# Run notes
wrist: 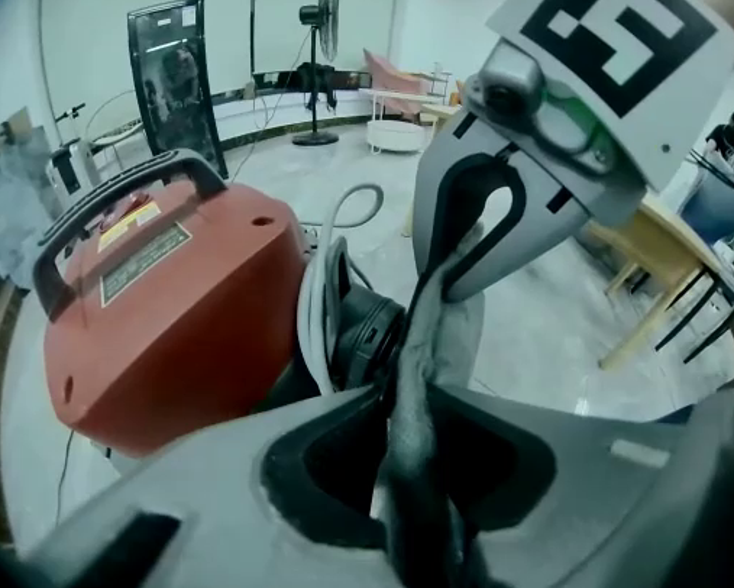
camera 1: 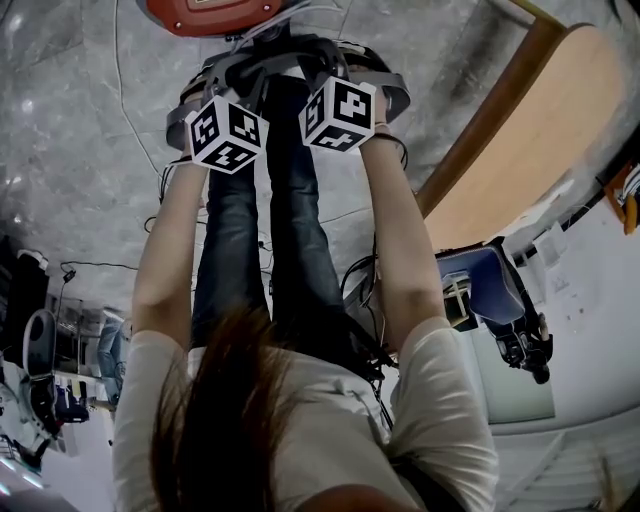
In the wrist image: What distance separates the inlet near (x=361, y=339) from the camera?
~4.4 inches

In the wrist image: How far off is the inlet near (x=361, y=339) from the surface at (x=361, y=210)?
~36.0 inches

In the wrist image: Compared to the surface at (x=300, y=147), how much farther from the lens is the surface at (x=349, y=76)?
~13.4 inches

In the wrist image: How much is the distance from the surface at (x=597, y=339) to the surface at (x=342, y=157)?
~69.5 inches

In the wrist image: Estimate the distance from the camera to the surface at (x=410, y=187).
~43.8 inches

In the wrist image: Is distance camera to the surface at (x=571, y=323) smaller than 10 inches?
no

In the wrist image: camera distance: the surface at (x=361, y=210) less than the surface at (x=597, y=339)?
no

